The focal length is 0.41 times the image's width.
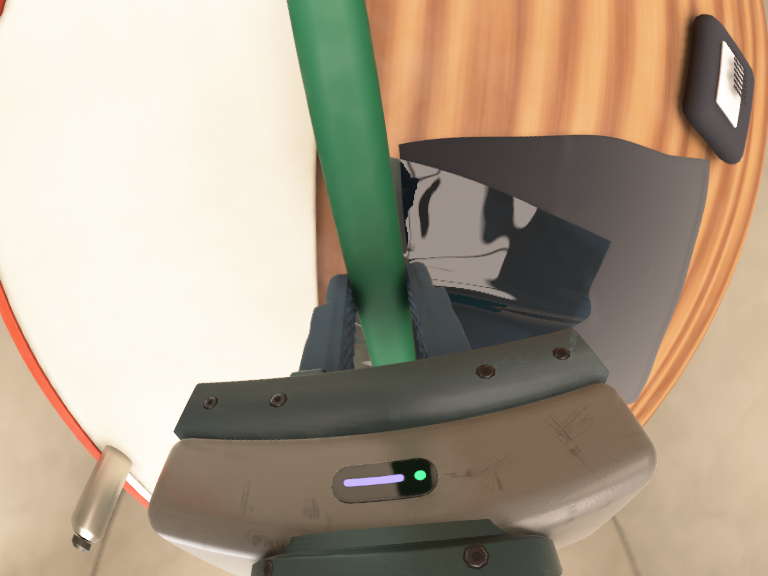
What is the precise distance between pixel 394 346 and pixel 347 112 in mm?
119

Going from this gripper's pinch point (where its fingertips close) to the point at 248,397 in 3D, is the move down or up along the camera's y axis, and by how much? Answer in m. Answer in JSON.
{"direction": "down", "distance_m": 0.030}

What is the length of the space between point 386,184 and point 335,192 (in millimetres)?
20

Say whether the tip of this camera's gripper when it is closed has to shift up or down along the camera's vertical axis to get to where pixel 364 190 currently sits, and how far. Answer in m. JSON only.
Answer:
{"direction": "up", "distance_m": 0.036}

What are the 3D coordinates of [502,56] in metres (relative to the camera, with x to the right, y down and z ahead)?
(0.083, -0.161, 0.166)

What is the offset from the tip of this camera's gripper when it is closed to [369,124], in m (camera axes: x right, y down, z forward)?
(-0.003, -0.057, -0.062)

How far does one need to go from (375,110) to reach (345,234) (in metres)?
0.052

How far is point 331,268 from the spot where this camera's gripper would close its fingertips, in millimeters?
87

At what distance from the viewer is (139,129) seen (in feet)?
0.533

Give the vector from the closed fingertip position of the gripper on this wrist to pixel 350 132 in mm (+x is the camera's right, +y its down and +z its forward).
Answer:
(-10, -54, -62)

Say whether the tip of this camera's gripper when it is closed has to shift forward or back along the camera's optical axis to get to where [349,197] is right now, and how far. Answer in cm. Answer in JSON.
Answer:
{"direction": "back", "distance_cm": 4.6}

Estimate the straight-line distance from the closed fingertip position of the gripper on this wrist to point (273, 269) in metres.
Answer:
0.103

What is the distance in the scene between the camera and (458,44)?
0.534 ft

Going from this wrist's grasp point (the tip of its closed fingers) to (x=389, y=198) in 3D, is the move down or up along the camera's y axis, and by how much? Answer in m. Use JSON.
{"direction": "up", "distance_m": 0.034}

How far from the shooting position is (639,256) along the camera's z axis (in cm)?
24.7

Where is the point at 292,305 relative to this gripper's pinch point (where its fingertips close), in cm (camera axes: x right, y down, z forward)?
(-7.0, 1.6, 7.8)

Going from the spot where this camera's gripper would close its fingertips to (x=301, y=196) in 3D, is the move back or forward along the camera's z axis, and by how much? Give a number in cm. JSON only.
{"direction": "forward", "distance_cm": 3.7}

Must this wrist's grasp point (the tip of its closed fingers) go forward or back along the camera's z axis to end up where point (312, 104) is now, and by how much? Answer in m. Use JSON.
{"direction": "back", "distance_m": 0.067}

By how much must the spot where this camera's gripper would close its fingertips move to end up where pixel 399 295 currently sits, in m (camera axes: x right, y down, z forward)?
(0.010, 0.005, -0.014)

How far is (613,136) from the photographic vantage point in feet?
0.628
